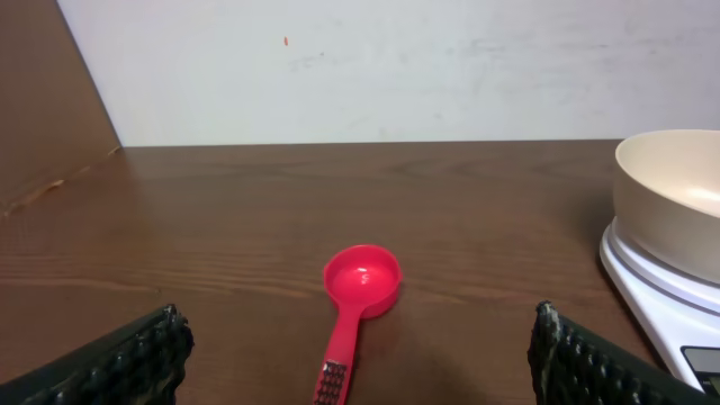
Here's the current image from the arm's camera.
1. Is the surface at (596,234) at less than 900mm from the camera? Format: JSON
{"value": true}
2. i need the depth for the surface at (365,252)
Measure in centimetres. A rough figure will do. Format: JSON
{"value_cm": 34}
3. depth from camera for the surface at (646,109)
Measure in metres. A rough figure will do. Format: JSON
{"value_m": 0.54}
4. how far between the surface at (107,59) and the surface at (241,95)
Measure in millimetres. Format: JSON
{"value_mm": 229}
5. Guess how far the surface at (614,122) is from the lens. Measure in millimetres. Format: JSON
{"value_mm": 554}
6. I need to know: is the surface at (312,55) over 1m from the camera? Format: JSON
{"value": false}
